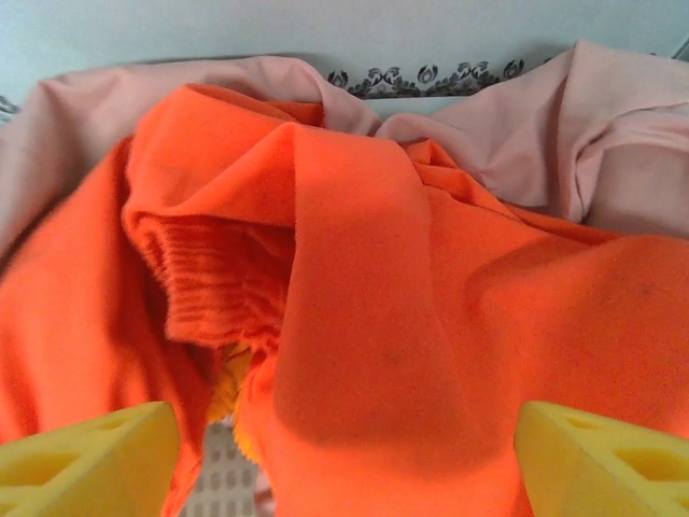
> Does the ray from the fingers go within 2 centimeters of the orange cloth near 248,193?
No.
